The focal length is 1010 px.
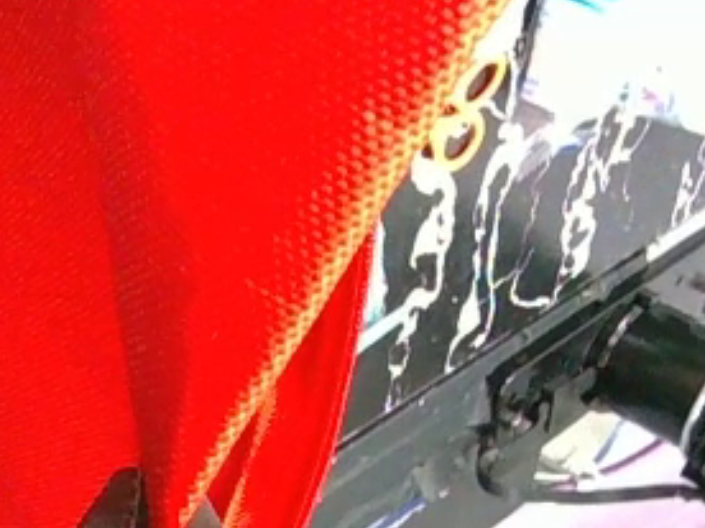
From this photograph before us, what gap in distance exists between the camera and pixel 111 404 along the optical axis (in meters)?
0.13

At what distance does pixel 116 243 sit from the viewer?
4.34 inches

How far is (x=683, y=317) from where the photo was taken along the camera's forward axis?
1.769 ft

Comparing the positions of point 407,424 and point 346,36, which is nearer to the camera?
point 346,36

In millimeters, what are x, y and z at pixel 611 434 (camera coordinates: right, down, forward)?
(150, 102, 615)

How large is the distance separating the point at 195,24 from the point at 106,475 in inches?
2.69

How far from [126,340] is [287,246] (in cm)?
2.6

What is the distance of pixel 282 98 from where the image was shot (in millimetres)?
95

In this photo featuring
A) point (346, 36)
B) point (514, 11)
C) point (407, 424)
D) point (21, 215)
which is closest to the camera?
point (346, 36)

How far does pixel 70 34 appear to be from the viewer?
117 millimetres

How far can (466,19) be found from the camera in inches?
3.49

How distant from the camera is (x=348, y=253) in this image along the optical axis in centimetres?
9.6

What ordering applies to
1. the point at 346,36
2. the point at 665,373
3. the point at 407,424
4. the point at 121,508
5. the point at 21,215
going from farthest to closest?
the point at 665,373 > the point at 407,424 > the point at 21,215 > the point at 121,508 > the point at 346,36

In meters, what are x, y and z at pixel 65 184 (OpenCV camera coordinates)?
(-0.038, -0.011, 0.130)

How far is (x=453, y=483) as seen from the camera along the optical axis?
1.655 ft

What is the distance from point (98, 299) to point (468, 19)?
0.06m

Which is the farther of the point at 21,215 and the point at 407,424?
the point at 407,424

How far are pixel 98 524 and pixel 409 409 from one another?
0.34m

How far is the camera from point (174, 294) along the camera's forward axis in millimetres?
102

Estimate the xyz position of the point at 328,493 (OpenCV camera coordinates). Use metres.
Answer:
(-0.010, 0.098, 0.428)

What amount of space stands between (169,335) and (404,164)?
3.0cm

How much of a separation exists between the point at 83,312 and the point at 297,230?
0.05 meters

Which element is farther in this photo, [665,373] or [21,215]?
[665,373]
